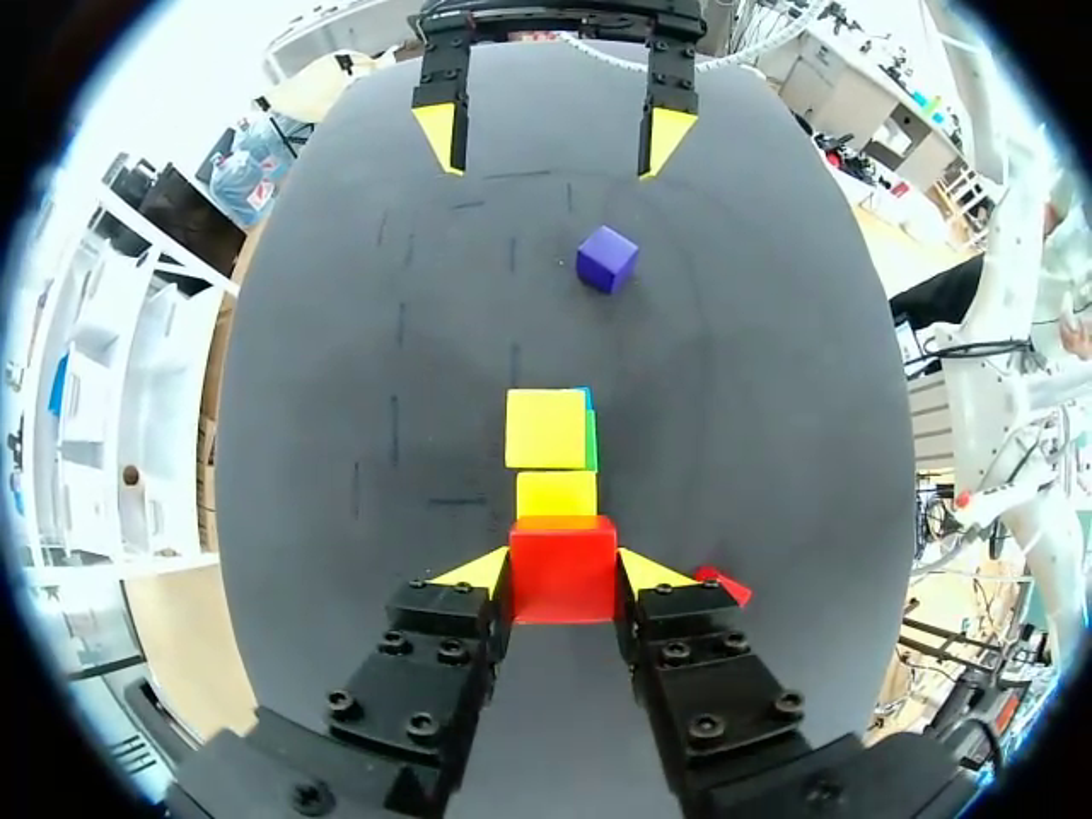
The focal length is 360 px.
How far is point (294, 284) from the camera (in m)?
0.245
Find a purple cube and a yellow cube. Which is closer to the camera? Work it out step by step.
Purple cube: pixel (608, 255), depth: about 21.6 cm
Yellow cube: pixel (543, 418), depth: about 13.9 cm
Comparison: 13.9 < 21.6
Closer: yellow cube
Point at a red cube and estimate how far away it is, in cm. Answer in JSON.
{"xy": [563, 555], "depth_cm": 10.3}
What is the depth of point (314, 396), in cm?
23.0
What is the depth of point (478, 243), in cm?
24.9
